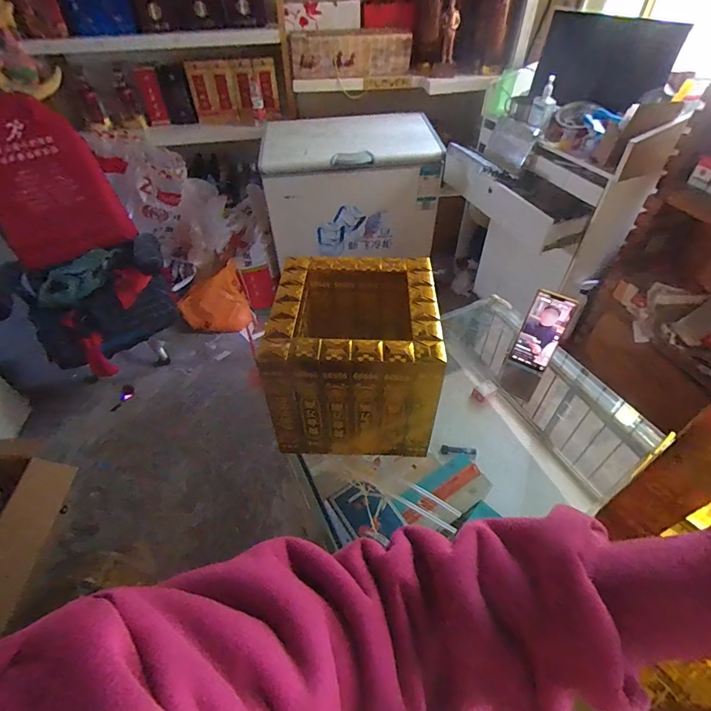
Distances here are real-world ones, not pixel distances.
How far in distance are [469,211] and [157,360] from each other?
157.9 centimetres

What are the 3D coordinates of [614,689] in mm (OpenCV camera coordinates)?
(122, 157, 188)

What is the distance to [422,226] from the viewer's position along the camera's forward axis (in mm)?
1762

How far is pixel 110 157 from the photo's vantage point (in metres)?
1.554

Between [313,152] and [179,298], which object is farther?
[179,298]

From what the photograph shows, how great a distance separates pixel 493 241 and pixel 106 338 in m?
1.599

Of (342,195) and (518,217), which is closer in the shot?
(518,217)

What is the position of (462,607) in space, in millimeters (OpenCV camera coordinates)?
(61, 143, 227)

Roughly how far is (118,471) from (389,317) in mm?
1302

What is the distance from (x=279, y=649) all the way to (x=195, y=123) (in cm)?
203.8

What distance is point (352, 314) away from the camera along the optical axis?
26.87 inches

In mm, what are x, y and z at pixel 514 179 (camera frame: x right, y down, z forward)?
(582, -644, 1463)

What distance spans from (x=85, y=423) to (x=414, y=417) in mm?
1530

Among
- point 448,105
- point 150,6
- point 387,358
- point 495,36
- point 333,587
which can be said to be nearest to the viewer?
point 333,587

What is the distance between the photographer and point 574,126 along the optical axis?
1.433 m

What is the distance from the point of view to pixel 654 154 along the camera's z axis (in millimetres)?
1201

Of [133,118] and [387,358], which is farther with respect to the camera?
[133,118]

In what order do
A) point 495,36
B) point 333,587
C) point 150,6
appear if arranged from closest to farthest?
point 333,587 < point 150,6 < point 495,36

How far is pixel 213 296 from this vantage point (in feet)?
5.958

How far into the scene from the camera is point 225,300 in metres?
1.842

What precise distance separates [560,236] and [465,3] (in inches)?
39.53

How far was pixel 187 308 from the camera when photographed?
1757 mm

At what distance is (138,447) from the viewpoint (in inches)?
60.92
